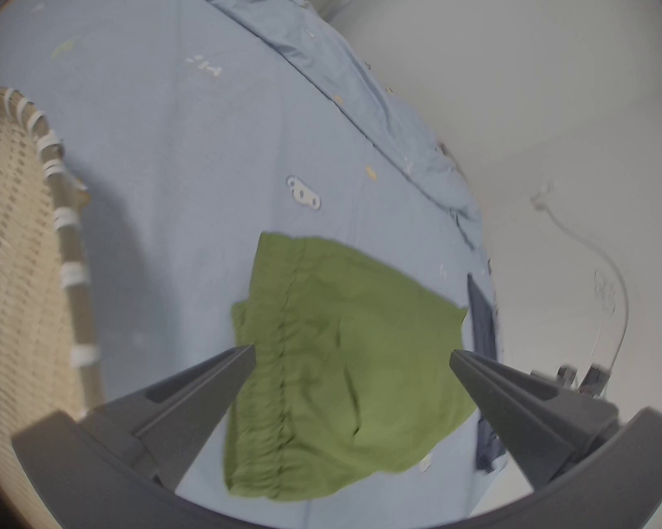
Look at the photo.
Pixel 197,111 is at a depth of seventeen centimetres.
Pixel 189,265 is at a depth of fifteen centimetres.
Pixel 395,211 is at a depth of forty centimetres.
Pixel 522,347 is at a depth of seventy centimetres.
